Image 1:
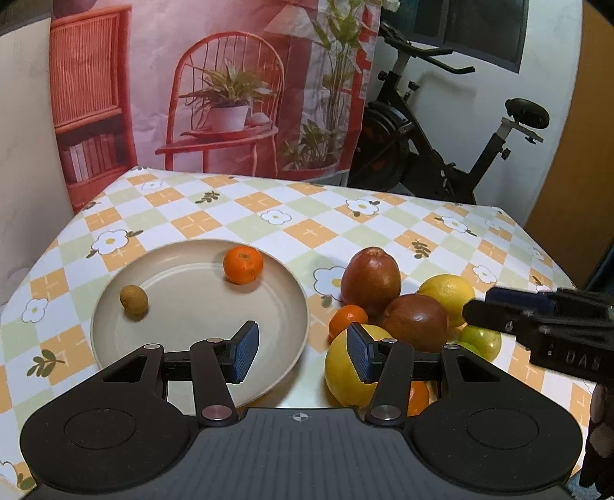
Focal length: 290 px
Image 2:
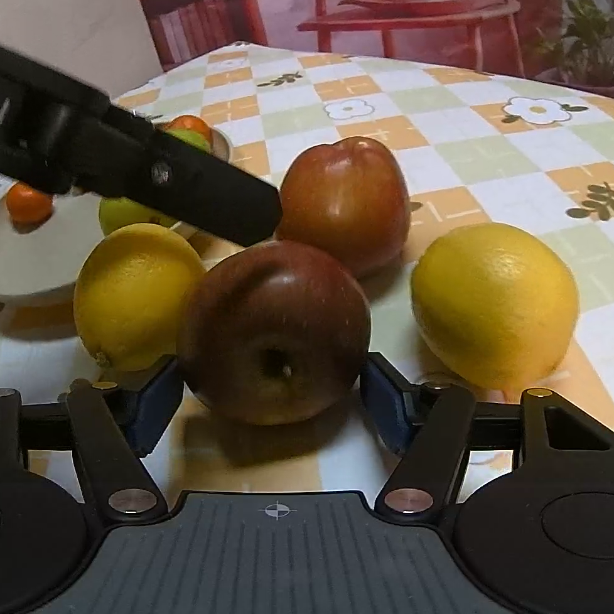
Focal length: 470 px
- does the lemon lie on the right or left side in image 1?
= right
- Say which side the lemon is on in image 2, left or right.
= left
